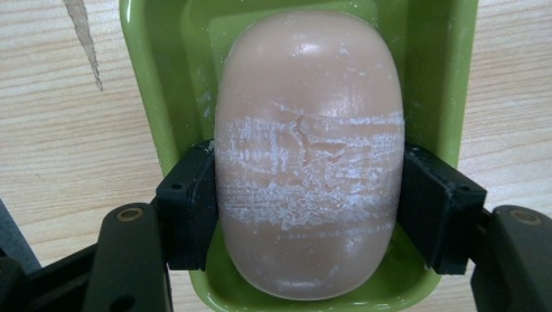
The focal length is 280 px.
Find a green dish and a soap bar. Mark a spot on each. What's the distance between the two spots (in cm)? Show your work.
Green dish: at (181, 31), depth ≈ 10.2 cm
Soap bar: at (309, 121), depth ≈ 6.9 cm
Gap in the image plane ≈ 5.6 cm
Depth gap = 10.2 - 6.9 = 3.3 cm
Straight-line distance = sqrt(gap in the image plane^2 + depth gap^2) = sqrt(5.6^2 + 3.3^2) = 6.5 cm
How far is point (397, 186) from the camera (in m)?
0.083
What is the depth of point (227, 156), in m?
0.079
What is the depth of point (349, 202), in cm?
7.7
